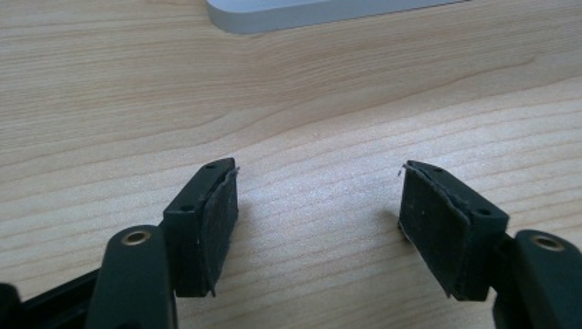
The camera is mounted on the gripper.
The actual distance between the spot at pixel <490, 18> and the spot at pixel <433, 252> is close to 16.0 cm.
Comparing how far the spot at pixel <541, 22> and the spot at pixel <455, 296> are from the camera, the nearer is the spot at pixel <455, 296>.
In this image, the depth of the spot at pixel <360, 132> is roughly 12.7 cm.
Of the spot at pixel <490, 18> and the spot at pixel <433, 252>, the one sitting further away is the spot at pixel <490, 18>.
From where the picture was taken, the spot at pixel <246, 17> is about 15.1 cm away.
From where the picture was taken, the spot at pixel <369, 187> is about 11.5 cm away.
